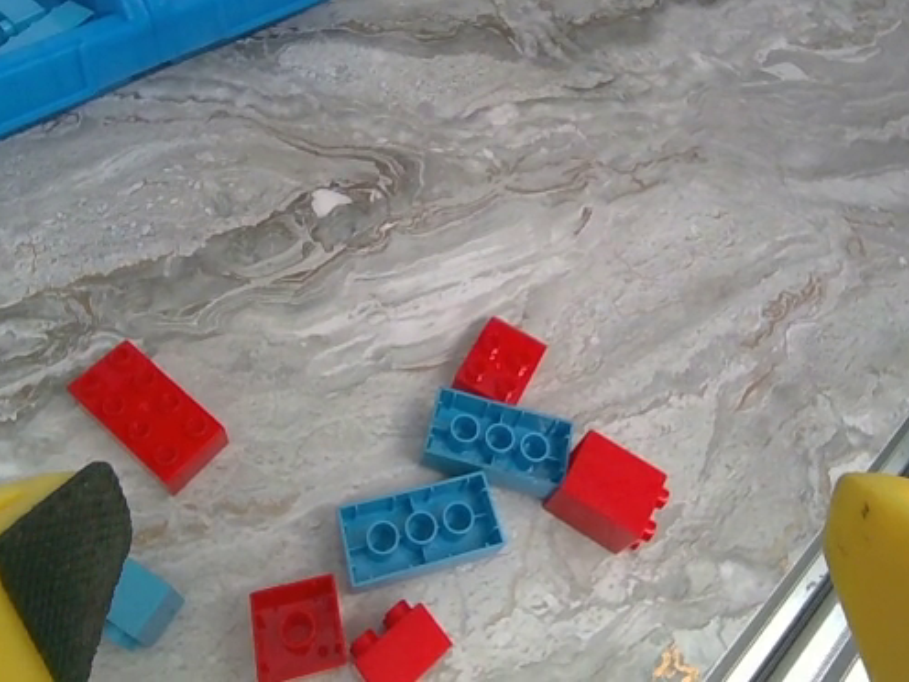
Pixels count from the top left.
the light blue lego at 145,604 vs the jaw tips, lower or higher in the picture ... lower
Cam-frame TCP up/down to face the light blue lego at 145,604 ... down
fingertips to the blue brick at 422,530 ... left: 1.8 cm / down: 16.3 cm / forward: 14.7 cm
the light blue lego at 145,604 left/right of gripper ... left
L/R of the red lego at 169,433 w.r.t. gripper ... left
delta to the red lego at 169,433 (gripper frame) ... left: 12.4 cm / down: 13.0 cm / forward: 16.6 cm
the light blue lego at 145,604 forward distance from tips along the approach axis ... 10.3 cm
